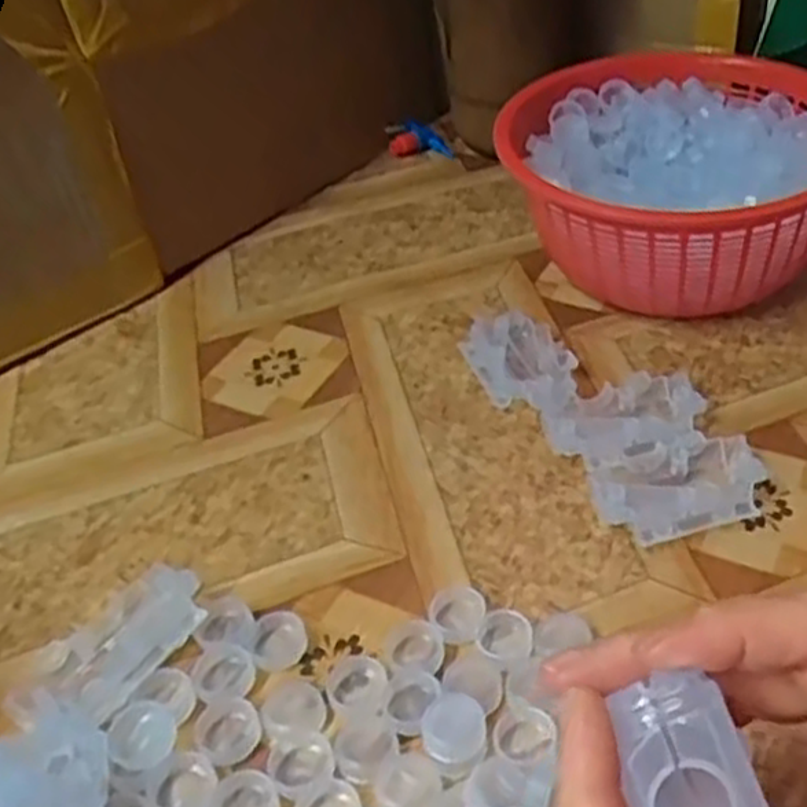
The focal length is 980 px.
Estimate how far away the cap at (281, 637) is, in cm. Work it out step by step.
Edge pixels: (281, 609), (281, 672)
Real size ~ 2.2 cm
Size in the image = 672 - 609 = 63 px
Distance from the camera = focal length * real size / size in the image = 980 * 2.2 / 63 = 34.2 cm
